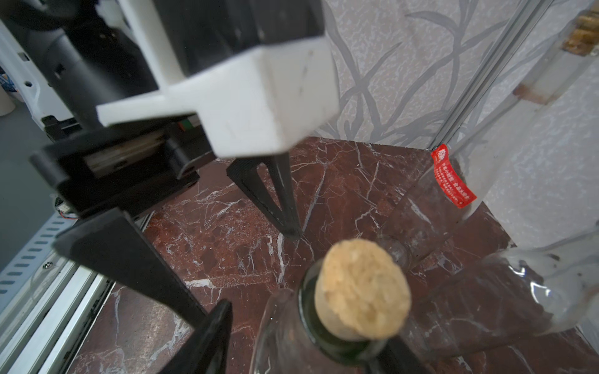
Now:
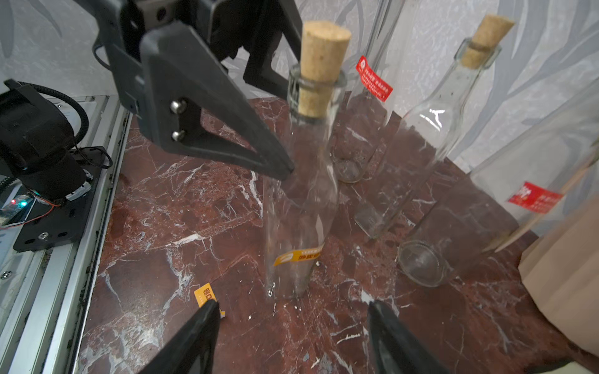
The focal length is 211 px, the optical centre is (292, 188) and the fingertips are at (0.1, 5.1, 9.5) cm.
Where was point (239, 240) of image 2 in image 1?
[247, 304]
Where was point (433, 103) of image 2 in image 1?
[539, 265]
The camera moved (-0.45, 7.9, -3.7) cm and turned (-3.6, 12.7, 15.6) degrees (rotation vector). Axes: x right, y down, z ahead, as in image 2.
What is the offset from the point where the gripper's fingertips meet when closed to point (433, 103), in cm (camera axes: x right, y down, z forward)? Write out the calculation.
Match in image 1: (539, 265)
Lens distortion: small, but non-square pixels can throw off triangulation
Estimated depth ≈ 21.8 cm
Right of the camera ≈ 14.6 cm
Down from the camera ≈ -8.2 cm
From the fingertips = (right, down, depth) - fingertips = (14.6, -8.2, 21.8) - (0.1, 5.1, 9.5) = (14.5, -13.3, 12.3) cm
Between the fingers? no
